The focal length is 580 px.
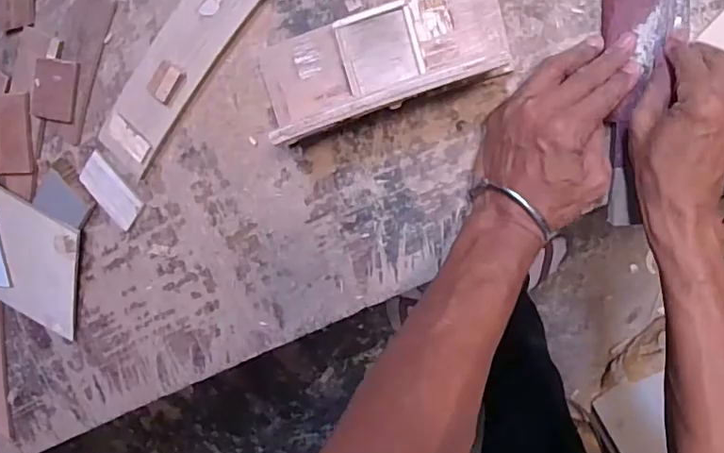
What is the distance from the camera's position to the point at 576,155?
353mm

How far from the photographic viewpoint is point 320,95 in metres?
0.41

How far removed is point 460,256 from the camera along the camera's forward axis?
0.38 meters

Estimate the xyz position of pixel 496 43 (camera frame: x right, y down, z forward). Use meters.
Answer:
(0.089, -0.128, 0.386)

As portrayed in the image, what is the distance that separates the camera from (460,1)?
0.38 m

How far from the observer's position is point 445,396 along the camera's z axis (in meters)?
0.30

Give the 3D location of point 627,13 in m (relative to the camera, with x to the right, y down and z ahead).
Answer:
(0.181, -0.156, 0.364)

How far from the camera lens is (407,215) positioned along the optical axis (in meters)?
0.44

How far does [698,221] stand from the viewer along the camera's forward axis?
1.051 ft

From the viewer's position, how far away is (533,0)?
1.262 ft

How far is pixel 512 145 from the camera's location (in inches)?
14.57
